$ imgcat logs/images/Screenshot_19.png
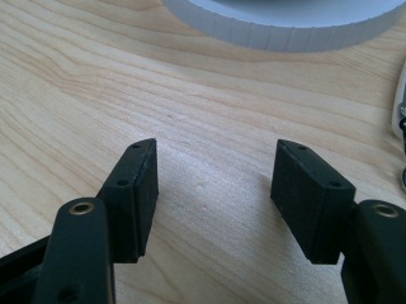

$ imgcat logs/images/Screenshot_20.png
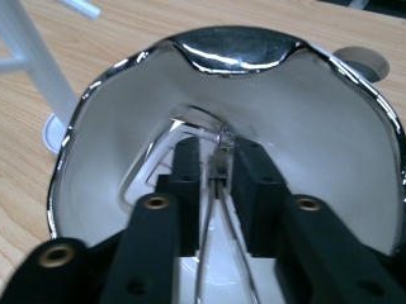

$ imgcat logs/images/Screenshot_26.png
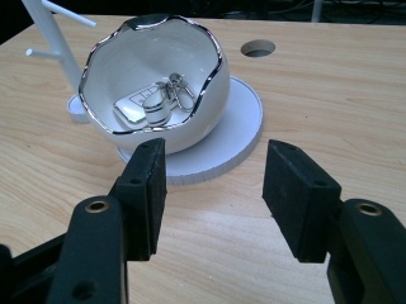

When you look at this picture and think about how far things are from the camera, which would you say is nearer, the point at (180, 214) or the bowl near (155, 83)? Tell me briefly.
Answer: The point at (180, 214) is closer to the camera.
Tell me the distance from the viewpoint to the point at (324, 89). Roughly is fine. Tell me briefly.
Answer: It's about 32cm away.
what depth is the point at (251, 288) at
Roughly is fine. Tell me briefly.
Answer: Roughly 20cm.
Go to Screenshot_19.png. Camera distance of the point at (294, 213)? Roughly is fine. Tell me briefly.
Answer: Roughly 8cm.
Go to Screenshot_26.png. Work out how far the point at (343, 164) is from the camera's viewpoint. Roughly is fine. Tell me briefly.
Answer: About 25cm.
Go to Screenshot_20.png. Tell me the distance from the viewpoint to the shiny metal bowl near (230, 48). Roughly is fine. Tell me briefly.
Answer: 10cm or so.
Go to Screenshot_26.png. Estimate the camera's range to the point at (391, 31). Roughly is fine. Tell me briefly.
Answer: Close to 38cm.
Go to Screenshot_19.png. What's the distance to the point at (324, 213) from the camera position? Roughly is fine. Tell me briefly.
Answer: 7cm from the camera.
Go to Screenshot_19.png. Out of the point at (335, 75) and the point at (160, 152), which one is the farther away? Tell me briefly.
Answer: the point at (335, 75)
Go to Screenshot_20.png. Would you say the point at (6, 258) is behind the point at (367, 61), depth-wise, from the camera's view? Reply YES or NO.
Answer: NO
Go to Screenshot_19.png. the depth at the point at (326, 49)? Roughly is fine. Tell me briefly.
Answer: Approximately 15cm.
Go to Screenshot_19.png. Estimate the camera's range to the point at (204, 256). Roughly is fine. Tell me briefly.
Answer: Roughly 10cm from the viewpoint.
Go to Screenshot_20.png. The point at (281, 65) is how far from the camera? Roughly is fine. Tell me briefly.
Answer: About 9cm from the camera.
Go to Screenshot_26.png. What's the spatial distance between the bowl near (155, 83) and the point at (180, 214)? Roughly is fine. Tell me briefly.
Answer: 15cm or so.
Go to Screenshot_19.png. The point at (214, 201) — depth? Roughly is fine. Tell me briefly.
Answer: Close to 11cm.
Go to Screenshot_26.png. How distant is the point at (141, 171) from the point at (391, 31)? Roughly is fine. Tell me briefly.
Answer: Straight line: 44cm.
